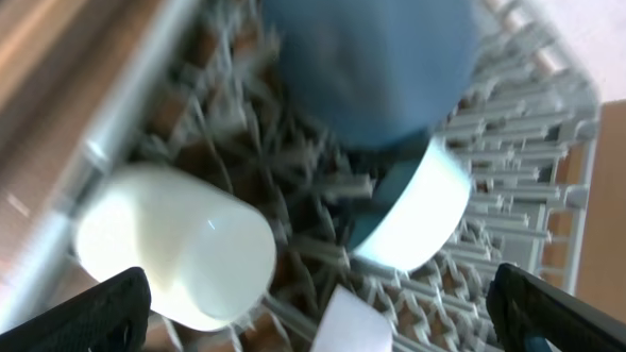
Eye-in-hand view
Compare the depth of the spot at pixel column 461, row 336 and the spot at pixel column 337, row 73. Which is farther?
The spot at pixel column 461, row 336.
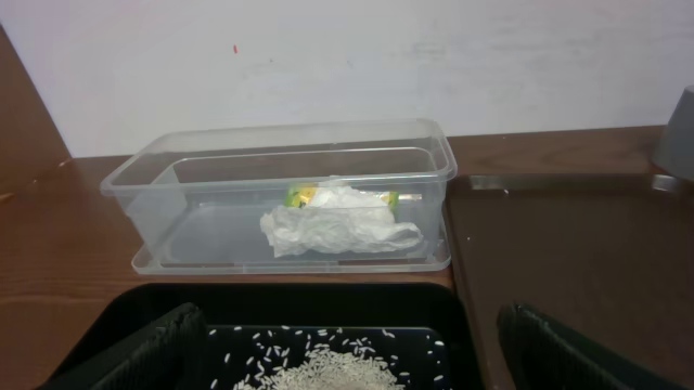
Compare the depth of the spot at pixel column 191, row 67 and the spot at pixel column 600, row 323. Which is farther?
The spot at pixel column 191, row 67.
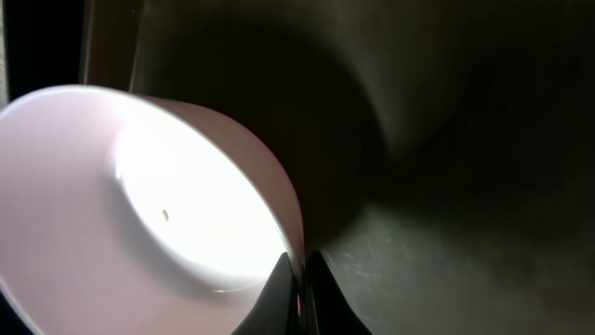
Compare the depth of the spot at pixel column 80, row 232 and the spot at pixel column 323, row 74. Which is farther?
The spot at pixel column 80, row 232.
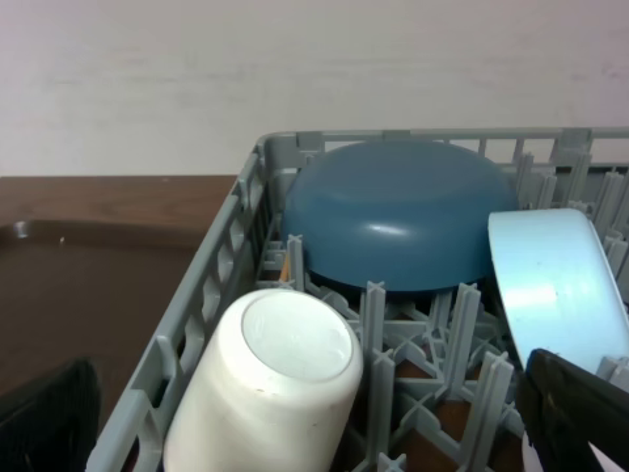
Compare the depth of the spot at pixel column 248, row 382 and the spot at pixel column 83, row 224. Which is farther?
The spot at pixel column 83, row 224.
